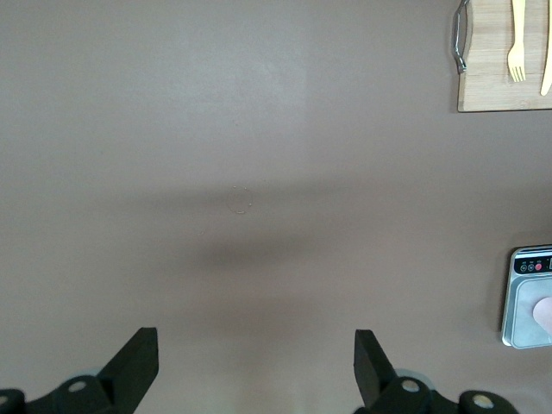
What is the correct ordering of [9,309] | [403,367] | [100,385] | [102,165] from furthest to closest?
[403,367]
[9,309]
[102,165]
[100,385]

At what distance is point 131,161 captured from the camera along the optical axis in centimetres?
51.4

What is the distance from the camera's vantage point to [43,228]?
0.53 metres

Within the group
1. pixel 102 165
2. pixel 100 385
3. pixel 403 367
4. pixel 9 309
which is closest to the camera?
pixel 100 385

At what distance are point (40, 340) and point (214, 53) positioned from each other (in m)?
0.56

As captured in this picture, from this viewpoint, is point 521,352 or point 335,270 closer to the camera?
point 335,270

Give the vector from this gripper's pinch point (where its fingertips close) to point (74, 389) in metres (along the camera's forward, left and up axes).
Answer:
(-0.063, 0.052, 0.007)

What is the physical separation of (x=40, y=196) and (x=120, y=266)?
6.35 inches

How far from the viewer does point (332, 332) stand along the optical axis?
622 millimetres

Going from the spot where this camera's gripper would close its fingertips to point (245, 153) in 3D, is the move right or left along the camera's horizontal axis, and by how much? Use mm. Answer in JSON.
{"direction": "left", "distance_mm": 42}

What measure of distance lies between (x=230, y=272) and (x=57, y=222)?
0.29 metres

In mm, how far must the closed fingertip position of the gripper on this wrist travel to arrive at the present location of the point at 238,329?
467

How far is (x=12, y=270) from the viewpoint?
0.54 metres

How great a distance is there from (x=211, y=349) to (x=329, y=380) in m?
0.24

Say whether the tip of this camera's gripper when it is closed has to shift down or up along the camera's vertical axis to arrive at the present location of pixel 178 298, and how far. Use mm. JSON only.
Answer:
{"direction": "down", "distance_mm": 90}

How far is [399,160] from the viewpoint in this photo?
55.7 centimetres

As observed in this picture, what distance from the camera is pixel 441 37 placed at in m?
0.52

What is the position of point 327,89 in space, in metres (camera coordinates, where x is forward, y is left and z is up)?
(0.518, -0.075, 0.189)

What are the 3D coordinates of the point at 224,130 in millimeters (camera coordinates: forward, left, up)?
(517, 84, 124)

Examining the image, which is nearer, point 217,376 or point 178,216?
point 178,216

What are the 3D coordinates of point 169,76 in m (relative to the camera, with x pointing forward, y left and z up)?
(0.491, 0.161, 0.199)

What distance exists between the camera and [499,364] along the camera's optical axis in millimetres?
680

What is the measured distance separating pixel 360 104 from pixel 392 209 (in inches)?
7.23

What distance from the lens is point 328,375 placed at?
0.65m

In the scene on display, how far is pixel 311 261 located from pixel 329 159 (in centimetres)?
17.8

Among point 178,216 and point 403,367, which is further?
point 403,367

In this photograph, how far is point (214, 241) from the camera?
0.56 metres
